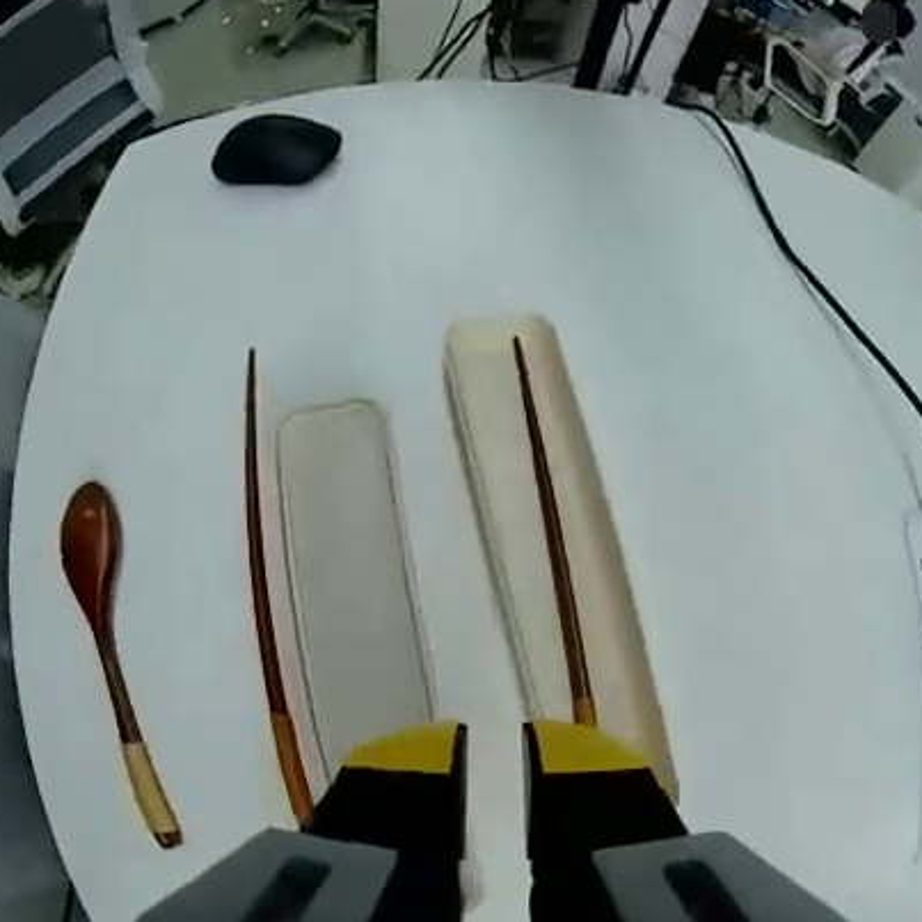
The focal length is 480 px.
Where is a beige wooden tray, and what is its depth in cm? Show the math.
Location: (495, 465)
Edges: (494, 579), (618, 549)
Apparent size = sqrt((618 - 494)^2 + (579 - 549)^2) = 128 px
Actual size ≈ 5.4 cm
Distance = focal length * actual size / apparent size = 480 * 5.4 / 128 = 20.2 cm
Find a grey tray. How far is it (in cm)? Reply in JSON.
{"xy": [358, 568], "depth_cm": 20.0}
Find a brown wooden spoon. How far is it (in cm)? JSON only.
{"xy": [106, 637], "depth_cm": 17.2}
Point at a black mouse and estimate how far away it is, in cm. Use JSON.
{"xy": [277, 149], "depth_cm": 23.7}
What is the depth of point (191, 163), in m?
0.26
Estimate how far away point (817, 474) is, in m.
0.24
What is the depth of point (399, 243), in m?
0.25
